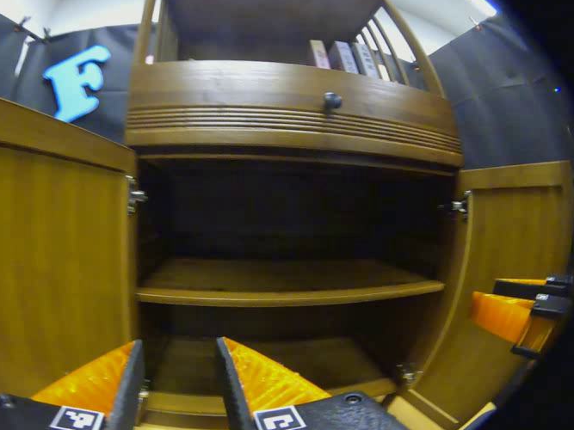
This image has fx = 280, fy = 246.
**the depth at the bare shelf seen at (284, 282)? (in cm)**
44.5 centimetres.

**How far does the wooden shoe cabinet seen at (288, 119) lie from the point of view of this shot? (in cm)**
34.9 centimetres.

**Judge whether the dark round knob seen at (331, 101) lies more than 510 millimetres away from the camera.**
No.

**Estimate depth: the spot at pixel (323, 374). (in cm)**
56.1 centimetres.

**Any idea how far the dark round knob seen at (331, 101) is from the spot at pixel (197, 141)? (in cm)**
19.4 centimetres.

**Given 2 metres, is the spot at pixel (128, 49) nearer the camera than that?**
Yes.

